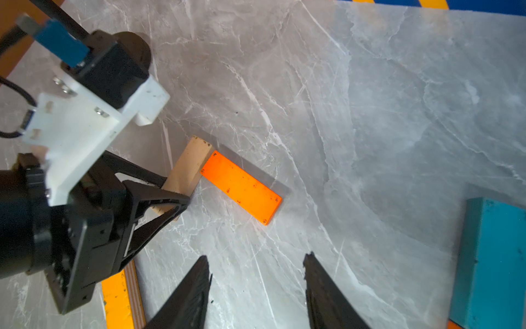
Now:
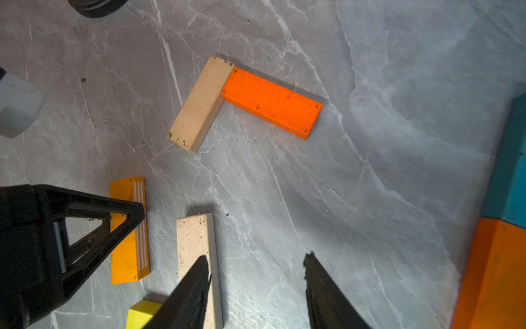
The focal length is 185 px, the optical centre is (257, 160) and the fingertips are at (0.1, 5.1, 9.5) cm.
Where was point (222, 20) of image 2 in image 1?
[214, 110]
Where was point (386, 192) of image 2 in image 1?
[360, 287]
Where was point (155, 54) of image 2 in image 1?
[155, 136]
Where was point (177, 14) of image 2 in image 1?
[177, 103]
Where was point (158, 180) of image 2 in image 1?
[149, 261]
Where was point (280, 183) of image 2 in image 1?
[261, 271]
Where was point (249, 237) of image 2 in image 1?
[232, 327]
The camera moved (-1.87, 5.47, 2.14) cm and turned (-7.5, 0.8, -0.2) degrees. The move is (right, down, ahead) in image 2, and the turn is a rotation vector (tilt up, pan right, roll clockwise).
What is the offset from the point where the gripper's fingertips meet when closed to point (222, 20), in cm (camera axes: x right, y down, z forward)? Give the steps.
In image 1: (214, 110)
Lens distortion: small, but non-square pixels can throw off triangulation
Estimated depth ≈ 20.4 cm
Right of the camera ≈ -3.8 cm
Down from the camera ≈ -14.5 cm
From the fingertips = (right, down, depth) − fingertips = (-3.8, -14.5, 20.4) − (0.1, 5.1, 9.5) = (-3.9, -19.6, 10.9) cm
Between the fingers? no
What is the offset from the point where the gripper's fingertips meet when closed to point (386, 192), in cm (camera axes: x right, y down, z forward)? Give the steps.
In image 1: (360, 287)
Lens distortion: small, but non-square pixels can throw off triangulation
Estimated depth ≈ 14.7 cm
Right of the camera ≈ 10.3 cm
Down from the camera ≈ 2.3 cm
From the fingertips = (right, down, depth) − fingertips = (10.3, 2.3, 14.7) − (0.1, 5.1, 9.5) = (10.2, -2.8, 5.2) cm
Between the fingers? no
